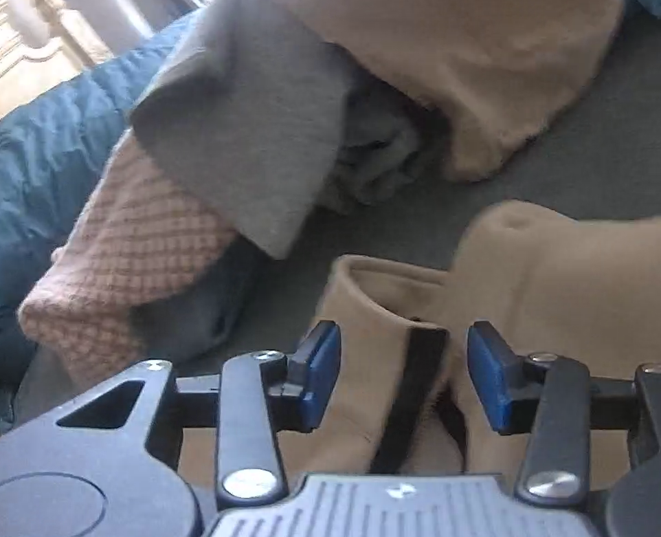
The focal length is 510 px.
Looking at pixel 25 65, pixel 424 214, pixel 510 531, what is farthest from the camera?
pixel 25 65

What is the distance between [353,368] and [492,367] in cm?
13.3

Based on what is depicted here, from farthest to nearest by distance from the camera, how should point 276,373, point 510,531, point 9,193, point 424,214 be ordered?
point 9,193 > point 424,214 > point 276,373 > point 510,531

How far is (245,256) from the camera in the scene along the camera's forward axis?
0.374 metres

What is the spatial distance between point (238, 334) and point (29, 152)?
2.376ft

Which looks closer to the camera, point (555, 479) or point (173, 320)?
point (555, 479)

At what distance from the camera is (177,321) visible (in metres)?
0.387

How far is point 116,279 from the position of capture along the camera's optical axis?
37.6cm

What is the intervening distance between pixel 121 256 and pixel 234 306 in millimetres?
99

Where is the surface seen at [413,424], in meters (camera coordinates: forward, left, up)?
(0.217, -0.035, -0.069)

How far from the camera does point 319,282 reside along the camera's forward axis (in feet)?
1.244

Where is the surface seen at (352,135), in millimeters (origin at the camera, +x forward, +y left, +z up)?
(322, -13, 86)

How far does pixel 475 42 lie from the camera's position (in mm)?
270

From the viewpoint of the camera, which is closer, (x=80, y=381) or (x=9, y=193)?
(x=80, y=381)

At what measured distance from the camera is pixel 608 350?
0.149m

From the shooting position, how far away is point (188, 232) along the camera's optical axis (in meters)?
0.357

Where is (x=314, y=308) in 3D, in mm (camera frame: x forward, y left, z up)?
(362, 12, -28)

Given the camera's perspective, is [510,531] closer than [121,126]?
Yes

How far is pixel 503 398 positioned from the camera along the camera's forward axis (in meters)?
0.095

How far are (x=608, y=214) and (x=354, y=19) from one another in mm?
186

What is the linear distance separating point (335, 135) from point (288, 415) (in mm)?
236

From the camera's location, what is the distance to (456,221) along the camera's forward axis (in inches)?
12.91

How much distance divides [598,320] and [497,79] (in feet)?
0.587
